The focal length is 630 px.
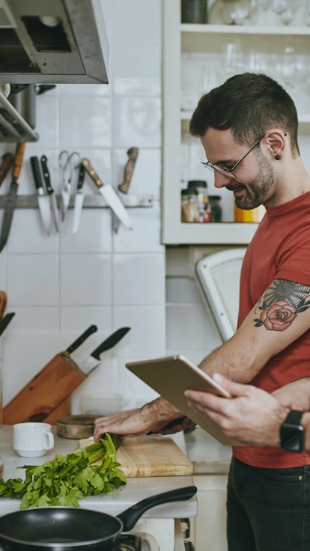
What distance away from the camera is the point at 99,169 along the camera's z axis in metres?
2.06

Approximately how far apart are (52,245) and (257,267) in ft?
2.78

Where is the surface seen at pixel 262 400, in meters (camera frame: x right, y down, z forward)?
(0.16, 0.19, 0.95)

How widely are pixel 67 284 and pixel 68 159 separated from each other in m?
0.40

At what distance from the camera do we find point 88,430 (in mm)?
1609

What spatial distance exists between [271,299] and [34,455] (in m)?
0.64

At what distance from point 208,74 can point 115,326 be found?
0.89 metres

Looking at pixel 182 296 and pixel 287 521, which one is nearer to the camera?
pixel 287 521

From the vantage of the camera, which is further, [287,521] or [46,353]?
[46,353]

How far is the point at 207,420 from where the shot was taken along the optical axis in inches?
39.6

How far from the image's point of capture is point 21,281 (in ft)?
6.70

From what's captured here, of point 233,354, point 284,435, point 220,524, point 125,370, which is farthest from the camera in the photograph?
point 125,370

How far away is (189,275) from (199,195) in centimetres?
28

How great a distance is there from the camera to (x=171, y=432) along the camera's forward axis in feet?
4.71

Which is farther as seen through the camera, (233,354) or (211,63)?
(211,63)

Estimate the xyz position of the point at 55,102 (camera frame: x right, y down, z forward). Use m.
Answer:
(-0.32, -0.57, 2.05)

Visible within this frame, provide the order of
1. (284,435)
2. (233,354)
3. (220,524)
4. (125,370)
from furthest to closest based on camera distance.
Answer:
(125,370)
(220,524)
(233,354)
(284,435)

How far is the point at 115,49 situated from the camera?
2.06 metres

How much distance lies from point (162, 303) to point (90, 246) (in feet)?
0.98

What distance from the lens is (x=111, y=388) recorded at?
2021mm

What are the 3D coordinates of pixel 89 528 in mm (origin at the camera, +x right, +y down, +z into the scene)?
(-93, 358, 888)

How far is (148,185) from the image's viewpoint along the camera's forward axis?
6.78 ft

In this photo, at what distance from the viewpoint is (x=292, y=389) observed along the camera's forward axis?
1212 millimetres
